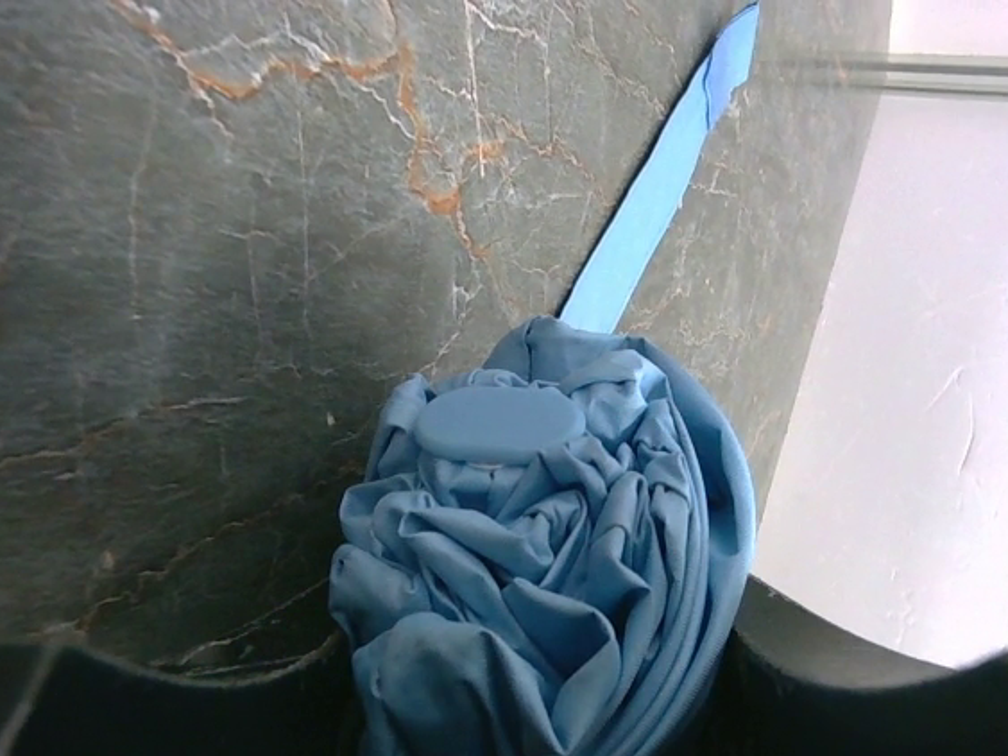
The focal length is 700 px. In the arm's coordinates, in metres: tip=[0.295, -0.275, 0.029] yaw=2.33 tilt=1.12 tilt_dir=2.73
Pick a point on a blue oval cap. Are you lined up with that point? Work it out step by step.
Blue oval cap: at (502, 425)
Going straight down, the gripper lands at: (453, 496)
Offset right in the image ≈ -0.036 m (measured parallel to the ground, though from here the point appears right of the landing spot)
Offset up in the image ≈ 0.045 m
Image right, in the arm's axes = (cos(yaw), sin(yaw)) = (cos(2.33), sin(2.33)) = (-0.688, 0.725)
Image up, in the arm's axes = (-sin(yaw), cos(yaw)) = (-0.725, -0.688)
Move = offset right · image right + offset up · image up = -0.036 · (-0.688, 0.725) + 0.045 · (-0.725, -0.688) = (-0.008, -0.057) m
Target = tip + move = (0.295, -0.275) + (-0.008, -0.057) = (0.287, -0.332) m
Distance to move = √((-0.008)² + (-0.057)²) = 0.058 m
Lined up (within 0.02 m)? 0.058 ≥ 0.02, so no
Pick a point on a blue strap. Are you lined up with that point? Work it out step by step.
Blue strap: at (613, 269)
Going straight down, the gripper lands at: (453, 496)
Offset right in the image ≈ 0.081 m
Offset up in the image ≈ 0.032 m
Image right, in the arm's axes = (cos(yaw), sin(yaw)) = (cos(2.33), sin(2.33)) = (-0.688, 0.725)
Image up, in the arm's axes = (-sin(yaw), cos(yaw)) = (-0.725, -0.688)
Move = offset right · image right + offset up · image up = 0.081 · (-0.688, 0.725) + 0.032 · (-0.725, -0.688) = (-0.079, 0.037) m
Target = tip + move = (0.295, -0.275) + (-0.079, 0.037) = (0.216, -0.238) m
Distance to move = √((-0.079)² + 0.037²) = 0.087 m
Lined up (within 0.02 m)? 0.087 ≥ 0.02, so no
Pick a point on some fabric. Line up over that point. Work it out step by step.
Fabric: at (534, 609)
Going straight down, the gripper lands at: (453, 496)
Offset right in the image ≈ -0.052 m (measured parallel to the ground, though from here the point appears right of the landing spot)
Offset up in the image ≈ 0.032 m (measured parallel to the ground, though from here the point appears below the landing spot)
Image right, in the arm's axes = (cos(yaw), sin(yaw)) = (cos(2.33), sin(2.33)) = (-0.688, 0.725)
Image up, in the arm's axes = (-sin(yaw), cos(yaw)) = (-0.725, -0.688)
Move = offset right · image right + offset up · image up = -0.052 · (-0.688, 0.725) + 0.032 · (-0.725, -0.688) = (0.013, -0.060) m
Target = tip + move = (0.295, -0.275) + (0.013, -0.060) = (0.308, -0.335) m
Distance to move = √(0.013² + (-0.060)²) = 0.061 m
Lined up before moving (within 0.02 m)? 0.061 ≥ 0.02, so no
